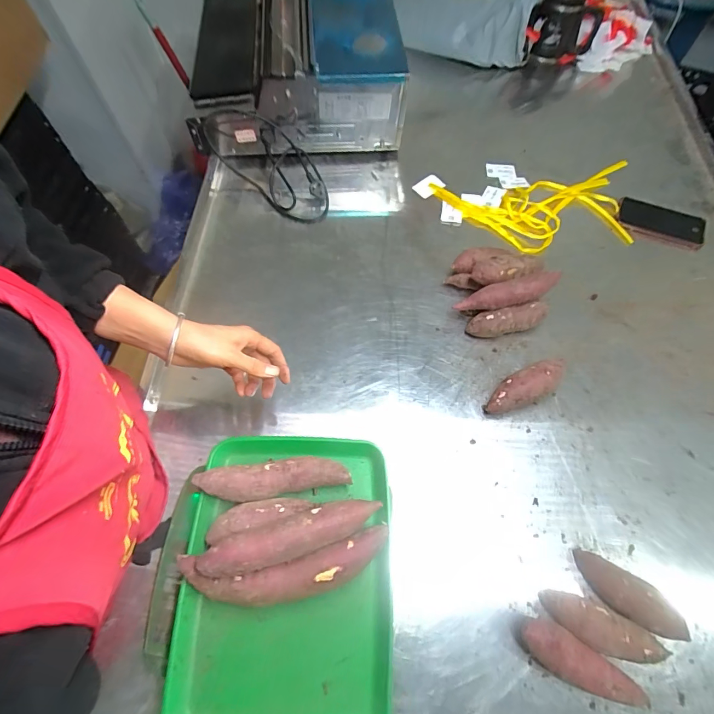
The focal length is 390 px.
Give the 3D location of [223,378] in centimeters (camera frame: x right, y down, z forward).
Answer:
(-22.1, 3.6, 64.6)

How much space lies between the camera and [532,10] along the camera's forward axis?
3.136 feet

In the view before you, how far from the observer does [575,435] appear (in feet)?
1.997

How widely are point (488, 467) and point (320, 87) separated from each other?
2.337ft

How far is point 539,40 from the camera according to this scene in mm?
958

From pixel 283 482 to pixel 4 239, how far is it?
1.063 ft

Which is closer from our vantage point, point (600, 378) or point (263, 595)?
point (263, 595)

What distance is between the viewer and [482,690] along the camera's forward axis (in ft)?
1.552

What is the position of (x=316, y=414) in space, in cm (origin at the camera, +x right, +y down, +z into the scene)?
(-6.5, 9.3, 62.9)

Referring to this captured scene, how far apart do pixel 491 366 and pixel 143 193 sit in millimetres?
1248

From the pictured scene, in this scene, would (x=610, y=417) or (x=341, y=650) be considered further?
(x=610, y=417)

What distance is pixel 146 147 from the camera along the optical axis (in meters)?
1.466

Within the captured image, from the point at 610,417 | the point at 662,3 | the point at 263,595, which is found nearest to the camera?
the point at 263,595

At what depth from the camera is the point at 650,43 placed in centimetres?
104.7

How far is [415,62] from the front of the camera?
1045mm

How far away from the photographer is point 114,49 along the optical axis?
1.236 meters

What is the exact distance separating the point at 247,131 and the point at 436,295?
1.618 ft

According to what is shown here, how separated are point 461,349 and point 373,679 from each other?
0.469 meters

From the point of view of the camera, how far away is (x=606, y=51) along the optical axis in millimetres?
1007

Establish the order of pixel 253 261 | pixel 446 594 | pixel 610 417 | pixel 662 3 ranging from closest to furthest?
pixel 446 594 < pixel 610 417 < pixel 253 261 < pixel 662 3

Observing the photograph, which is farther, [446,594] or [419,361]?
[419,361]

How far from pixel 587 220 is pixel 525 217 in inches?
5.03

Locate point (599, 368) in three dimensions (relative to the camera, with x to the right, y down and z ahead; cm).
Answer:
(41.2, 2.0, 66.6)
